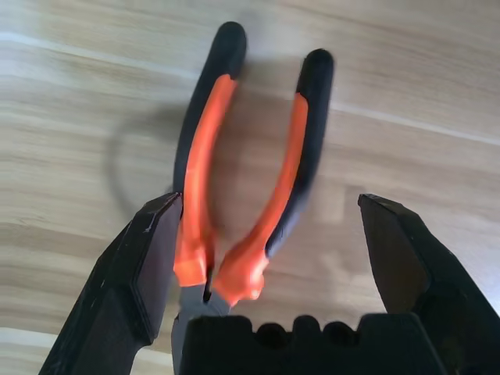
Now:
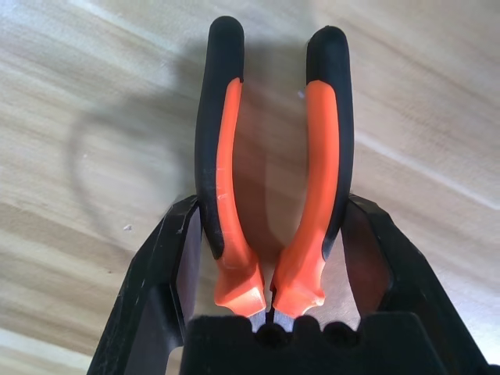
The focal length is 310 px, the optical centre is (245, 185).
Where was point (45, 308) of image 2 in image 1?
[61, 306]
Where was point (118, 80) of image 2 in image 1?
[71, 97]
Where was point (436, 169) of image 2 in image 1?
[369, 107]
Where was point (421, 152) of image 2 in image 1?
[351, 95]
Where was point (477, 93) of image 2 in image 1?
[387, 28]
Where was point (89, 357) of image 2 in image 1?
hidden
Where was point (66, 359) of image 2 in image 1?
hidden
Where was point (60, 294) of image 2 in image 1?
[70, 290]
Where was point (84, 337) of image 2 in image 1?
hidden
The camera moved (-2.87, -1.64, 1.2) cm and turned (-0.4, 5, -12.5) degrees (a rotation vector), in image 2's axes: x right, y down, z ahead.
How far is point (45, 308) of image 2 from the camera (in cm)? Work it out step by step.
Same point in image 1: (61, 306)
Lens distortion: small
Without the rotation = (61, 306) rotated by (0.4, -5, 12.5) degrees = (-1, 263)
Shift in x = -1 − 45 = -46 px
Pixels from centre = -1 − 245 = -246 px
Depth = (focal length × move right − pixels from centre × move ahead) ÷ shift = (310 × (-2.87) − (-246) × 1.2) ÷ (-46) = (-889.7 − (-295.2)) ÷ (-46) = -594.5 ÷ (-46) = 12.9 cm
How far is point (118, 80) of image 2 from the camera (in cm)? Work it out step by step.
Same point in image 1: (71, 97)
Lens distortion: small
Without the rotation = (71, 97) rotated by (0.4, -5, 12.5) degrees = (59, 49)
Shift in x = 59 − 118 = -59 px
Pixels from centre = 59 − 245 = -186 px
Depth = (focal length × move right − pixels from centre × move ahead) ÷ shift = (310 × (-2.87) − (-186) × 1.2) ÷ (-59) = (-889.7 − (-223.2)) ÷ (-59) = -666.5 ÷ (-59) = 11.3 cm
